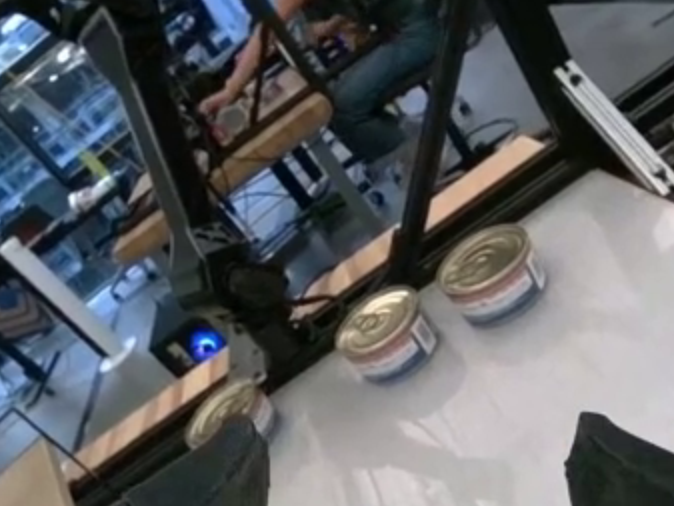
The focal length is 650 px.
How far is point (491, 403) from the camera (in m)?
0.48
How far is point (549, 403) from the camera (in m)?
0.44
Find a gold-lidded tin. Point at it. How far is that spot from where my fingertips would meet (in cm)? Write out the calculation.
Where the fingertips would meet: pixel (416, 452), depth ≈ 11.0 cm
Gold-lidded tin: pixel (491, 271), depth ≈ 52.9 cm
Forward = object depth - fingertip depth = 52.9 - 11.0 = 41.9 cm
Right of the fingertips ≈ 9.9 cm
Down from the fingertips ≈ -7.4 cm
Straight-line distance = √(forward² + right² + down²) = √(41.9² + 9.9² + (-7.4)²) = 43.7 cm
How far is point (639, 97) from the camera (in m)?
0.65
